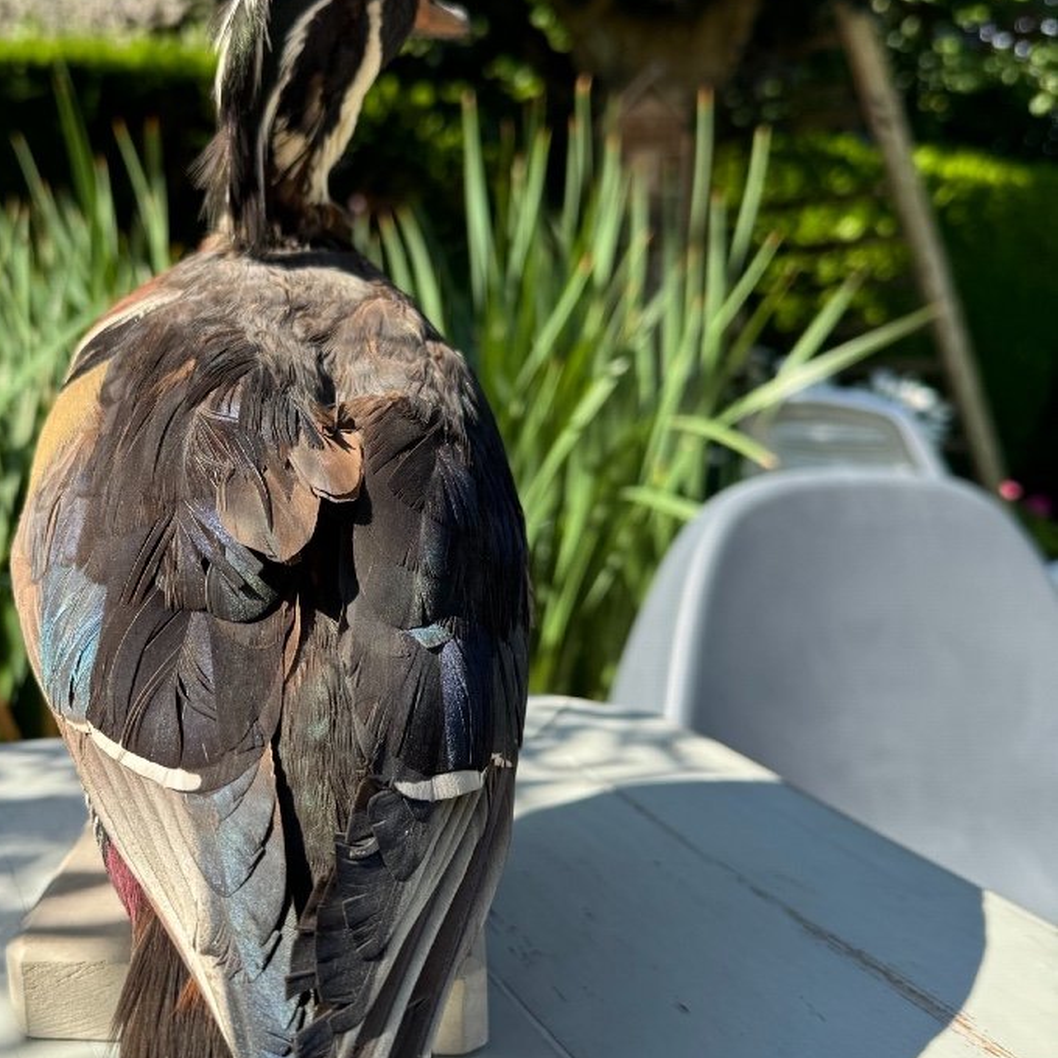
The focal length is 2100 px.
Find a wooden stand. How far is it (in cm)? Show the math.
Position in the image: (100, 952)
Edge pixels: (11, 945), (486, 1008)
Span in the image = √((486 − 11)² + (1008 − 945)²) = 479 px
Physical span ≈ 14.0 cm
Depth = focal length × physical span / span in the image = 2100 × 14.0 / 479 = 61.4 cm
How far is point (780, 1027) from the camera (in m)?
0.620
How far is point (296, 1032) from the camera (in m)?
0.468
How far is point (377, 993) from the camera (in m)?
0.475
